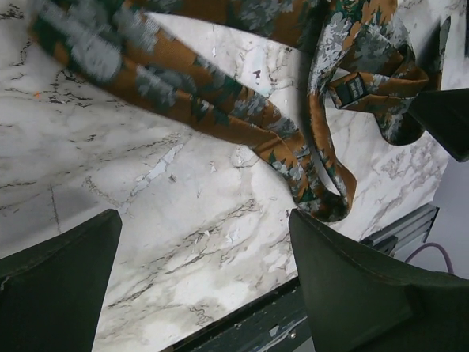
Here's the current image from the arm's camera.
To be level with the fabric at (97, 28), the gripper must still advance 5 centimeters.
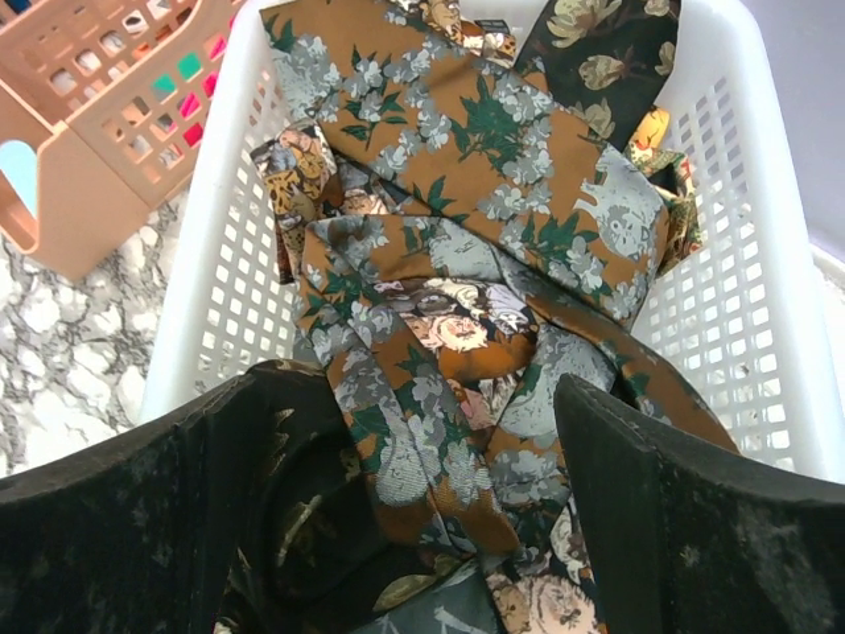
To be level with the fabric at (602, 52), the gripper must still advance 20 centimeters.
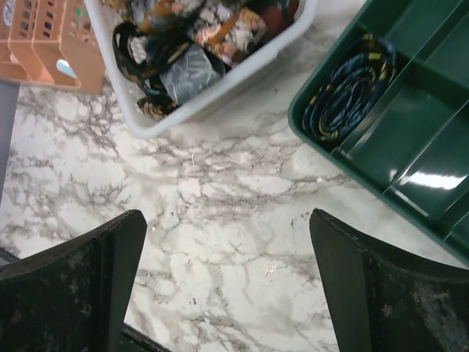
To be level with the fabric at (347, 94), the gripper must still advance 17 centimeters.
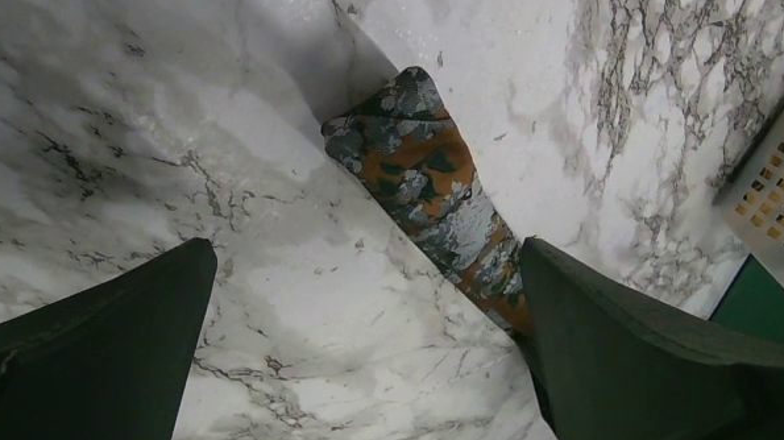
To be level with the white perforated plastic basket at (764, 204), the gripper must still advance 14 centimeters.
